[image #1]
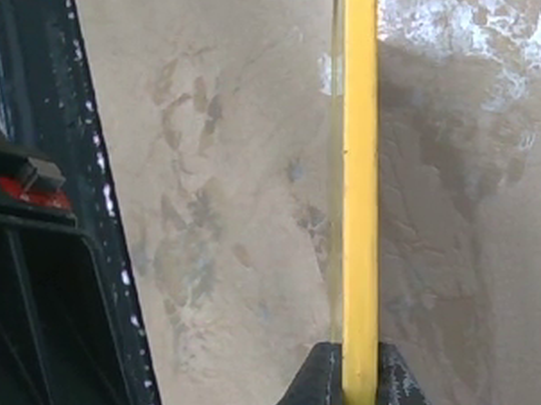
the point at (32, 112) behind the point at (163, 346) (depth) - 70 mm
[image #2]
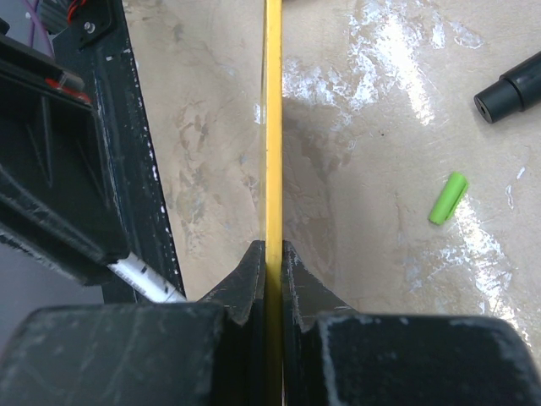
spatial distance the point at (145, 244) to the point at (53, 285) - 164 mm
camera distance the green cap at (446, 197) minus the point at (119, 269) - 119 mm
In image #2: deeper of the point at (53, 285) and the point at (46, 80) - The point at (53, 285)
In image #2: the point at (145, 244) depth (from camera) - 379 mm
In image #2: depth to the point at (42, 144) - 133 mm
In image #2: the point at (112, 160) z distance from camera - 409 mm
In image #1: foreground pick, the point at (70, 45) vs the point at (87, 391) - The point at (87, 391)
